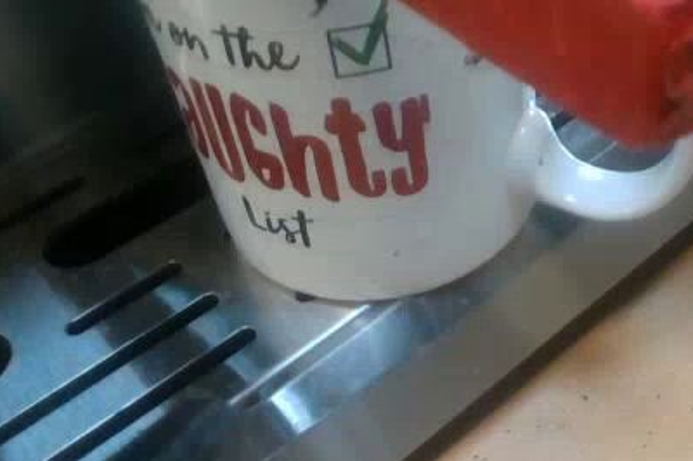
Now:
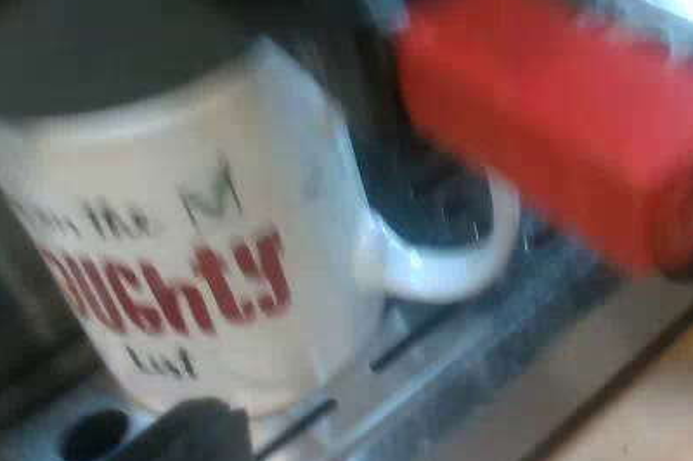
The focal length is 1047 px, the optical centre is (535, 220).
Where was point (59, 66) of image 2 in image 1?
out of view
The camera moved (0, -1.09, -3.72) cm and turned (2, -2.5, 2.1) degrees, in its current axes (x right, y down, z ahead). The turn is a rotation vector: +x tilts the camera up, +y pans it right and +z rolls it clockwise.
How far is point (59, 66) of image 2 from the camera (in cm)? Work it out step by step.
Same point in image 1: out of view, so can't triangulate
Depth by eye ≈ 22.1 cm
